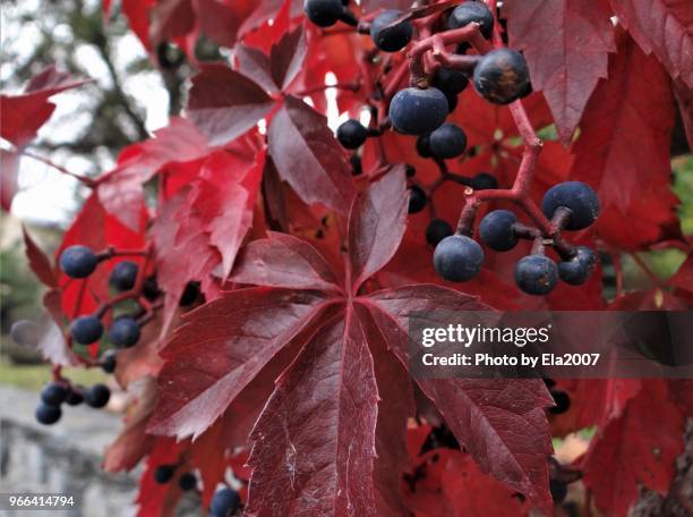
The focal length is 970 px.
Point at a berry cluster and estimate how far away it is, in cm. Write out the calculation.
Position in the image: (511, 231)
Endpoints: (435, 268), (596, 219)
Apparent size = sqrt((596 - 435)**2 + (268 - 219)**2) = 168 px
Physical size ~ 2.3 cm
Depth = focal length * physical size / apparent size = 970 * 2.3 / 168 = 13.3 cm
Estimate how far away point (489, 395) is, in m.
0.14
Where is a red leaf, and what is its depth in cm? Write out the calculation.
Position in the image: (477, 401)
Endpoints: (391, 290), (549, 506)
Apparent size = sqrt((549 - 391)**2 + (506 - 290)**2) = 268 px
Physical size ~ 4.0 cm
Depth = focal length * physical size / apparent size = 970 * 4.0 / 268 = 14.5 cm
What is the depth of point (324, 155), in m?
0.17
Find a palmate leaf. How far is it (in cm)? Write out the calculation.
Position in the image: (340, 375)
Endpoints: (187, 321), (547, 447)
Apparent size = sqrt((547 - 187)**2 + (447 - 321)**2) = 381 px
Physical size ~ 6.0 cm
Depth = focal length * physical size / apparent size = 970 * 6.0 / 381 = 15.3 cm
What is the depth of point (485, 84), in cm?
12.5
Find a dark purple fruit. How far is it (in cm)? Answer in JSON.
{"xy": [502, 76], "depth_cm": 12.3}
